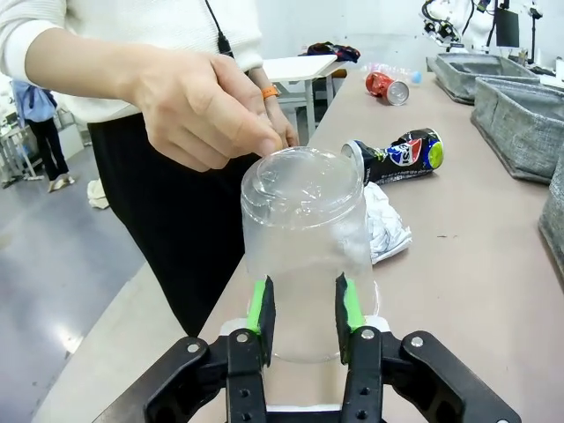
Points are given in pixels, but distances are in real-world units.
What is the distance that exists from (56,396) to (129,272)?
0.832 metres

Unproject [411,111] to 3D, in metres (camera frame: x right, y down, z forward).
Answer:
(0.246, -0.204, 0.564)

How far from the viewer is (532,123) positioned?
0.918 feet

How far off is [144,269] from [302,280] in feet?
5.693

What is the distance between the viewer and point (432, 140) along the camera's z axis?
0.329 m

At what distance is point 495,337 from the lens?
174mm

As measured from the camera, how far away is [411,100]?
2.048 ft

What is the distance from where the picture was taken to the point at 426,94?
661 millimetres

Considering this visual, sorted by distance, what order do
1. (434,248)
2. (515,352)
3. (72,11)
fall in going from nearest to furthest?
(515,352)
(434,248)
(72,11)

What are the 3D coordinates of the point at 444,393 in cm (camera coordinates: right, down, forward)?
(4.7, 5.2, 7.6)

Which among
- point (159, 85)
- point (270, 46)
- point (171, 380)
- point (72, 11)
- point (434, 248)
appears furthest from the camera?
point (270, 46)

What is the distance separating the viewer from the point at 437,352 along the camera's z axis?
0.290 ft

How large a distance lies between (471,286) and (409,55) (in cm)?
354.0

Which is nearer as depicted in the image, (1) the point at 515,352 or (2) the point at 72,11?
(1) the point at 515,352

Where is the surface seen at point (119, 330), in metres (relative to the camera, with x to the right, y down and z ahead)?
(-0.784, 0.539, 1.306)

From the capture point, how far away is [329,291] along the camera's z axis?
0.483 feet

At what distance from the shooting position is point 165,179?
18.57 inches

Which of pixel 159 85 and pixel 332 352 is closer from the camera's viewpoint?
pixel 332 352

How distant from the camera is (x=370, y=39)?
3036mm

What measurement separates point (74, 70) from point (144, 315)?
4.497 feet

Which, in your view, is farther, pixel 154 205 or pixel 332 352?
pixel 154 205

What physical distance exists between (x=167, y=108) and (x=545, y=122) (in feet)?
1.264

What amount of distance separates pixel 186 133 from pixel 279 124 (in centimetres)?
47.4
